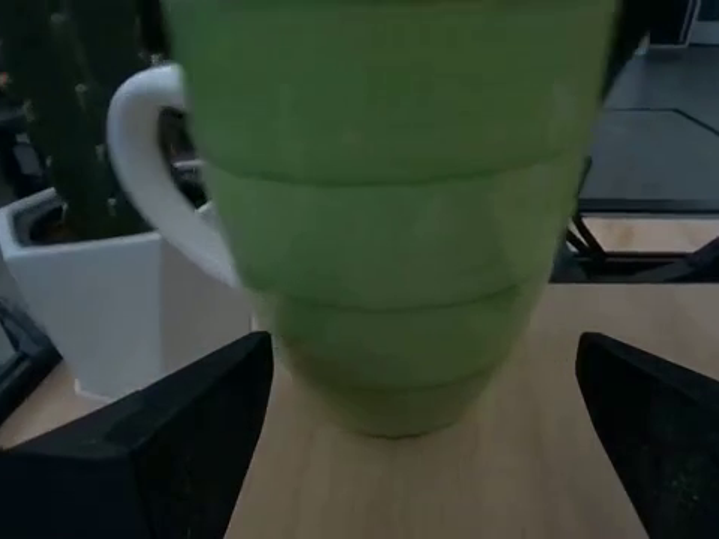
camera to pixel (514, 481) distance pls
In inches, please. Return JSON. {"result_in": 4.4}
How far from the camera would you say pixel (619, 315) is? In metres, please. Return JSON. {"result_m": 0.168}
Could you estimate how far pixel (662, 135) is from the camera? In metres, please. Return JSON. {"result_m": 3.320}
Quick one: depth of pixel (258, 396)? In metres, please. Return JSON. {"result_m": 0.099}
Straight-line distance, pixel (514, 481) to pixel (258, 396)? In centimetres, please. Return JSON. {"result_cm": 6.3}
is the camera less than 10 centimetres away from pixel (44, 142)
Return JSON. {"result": false}
